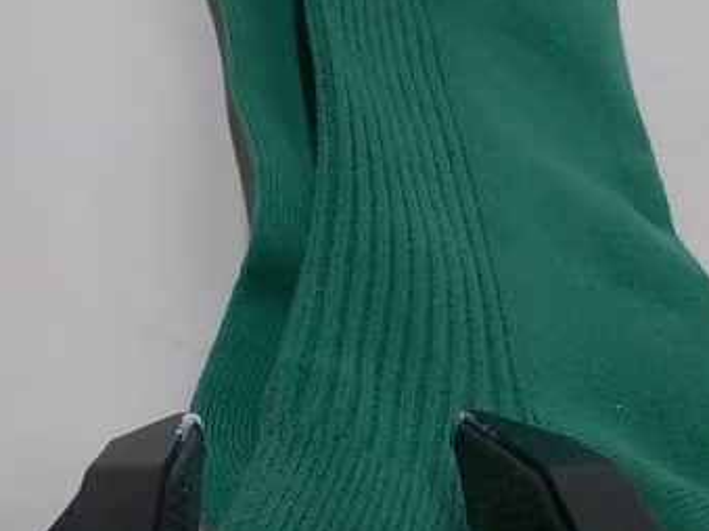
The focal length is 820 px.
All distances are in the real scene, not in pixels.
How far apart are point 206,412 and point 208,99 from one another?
0.244 feet

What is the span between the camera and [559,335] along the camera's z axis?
12.7 centimetres

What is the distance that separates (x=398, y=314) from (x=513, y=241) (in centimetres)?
2.4

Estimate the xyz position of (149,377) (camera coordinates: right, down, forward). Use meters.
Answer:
(-0.033, 0.018, 0.131)

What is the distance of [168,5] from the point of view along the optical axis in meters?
0.174

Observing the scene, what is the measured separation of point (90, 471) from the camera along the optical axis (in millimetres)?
75

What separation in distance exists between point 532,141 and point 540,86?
15 millimetres

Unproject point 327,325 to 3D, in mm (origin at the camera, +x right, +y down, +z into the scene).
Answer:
(-4, 8, 115)

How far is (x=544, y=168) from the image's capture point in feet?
0.473

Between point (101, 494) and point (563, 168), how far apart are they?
101 millimetres

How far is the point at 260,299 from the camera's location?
12.5cm

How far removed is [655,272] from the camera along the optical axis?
0.453 ft

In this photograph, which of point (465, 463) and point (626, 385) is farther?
point (626, 385)

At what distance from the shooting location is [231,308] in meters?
0.124

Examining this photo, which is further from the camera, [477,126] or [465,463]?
[477,126]

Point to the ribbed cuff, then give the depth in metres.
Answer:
(433, 274), 0.123 metres

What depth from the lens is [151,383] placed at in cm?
13.0
